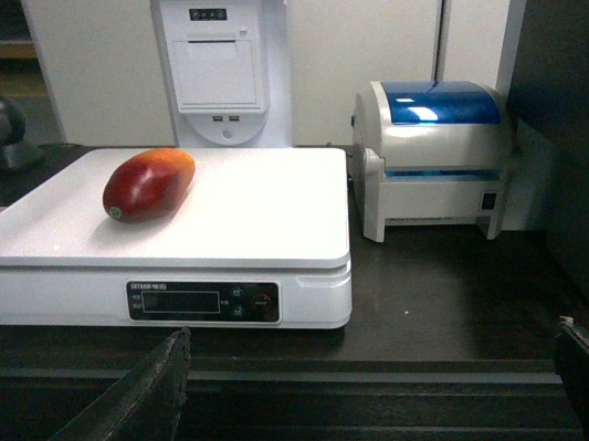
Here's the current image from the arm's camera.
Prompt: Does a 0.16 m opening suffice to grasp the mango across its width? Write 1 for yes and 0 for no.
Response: 1

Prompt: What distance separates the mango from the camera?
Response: Approximately 0.396 m.

